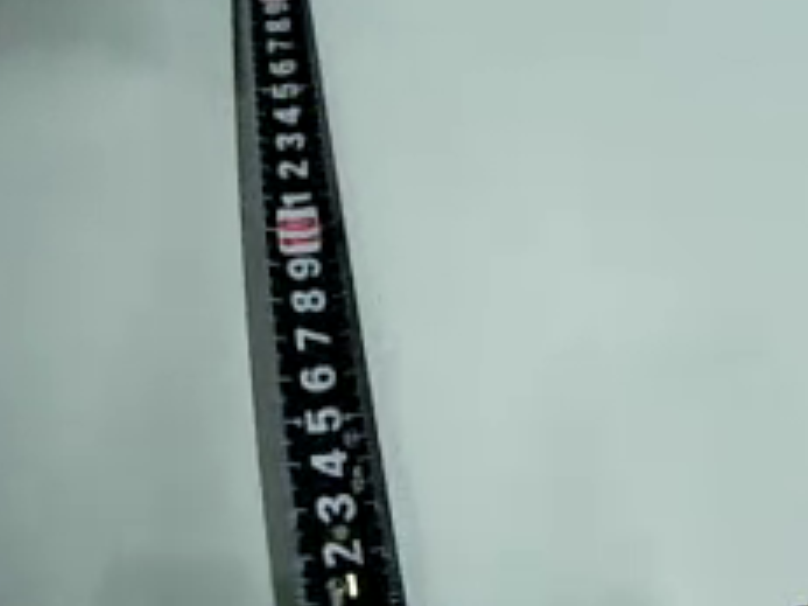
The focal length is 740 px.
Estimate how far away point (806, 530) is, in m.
0.159
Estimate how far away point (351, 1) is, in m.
0.244
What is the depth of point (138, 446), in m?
0.166
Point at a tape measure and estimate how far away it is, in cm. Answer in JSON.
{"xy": [344, 600], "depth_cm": 13.9}
